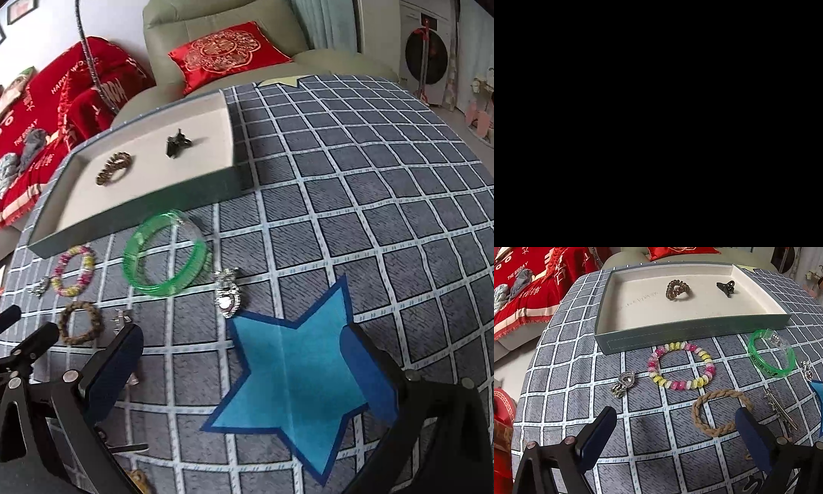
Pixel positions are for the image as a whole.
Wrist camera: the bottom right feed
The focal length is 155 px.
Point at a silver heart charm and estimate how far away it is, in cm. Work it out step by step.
Location: (623, 384)
Endpoints: (612, 394), (634, 372)
Size in pixels = sqrt((634 - 612)^2 + (394 - 372)^2) = 31 px
Real size ≈ 3.3 cm
Depth = focal length * real size / size in pixels = 155 * 3.3 / 31 = 16.5 cm
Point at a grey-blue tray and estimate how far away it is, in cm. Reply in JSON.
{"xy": [694, 333], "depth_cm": 18.3}
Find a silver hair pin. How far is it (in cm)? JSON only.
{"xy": [779, 410], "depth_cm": 13.6}
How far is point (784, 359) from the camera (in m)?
0.182
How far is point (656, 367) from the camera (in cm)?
17.0
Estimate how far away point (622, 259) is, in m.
0.570
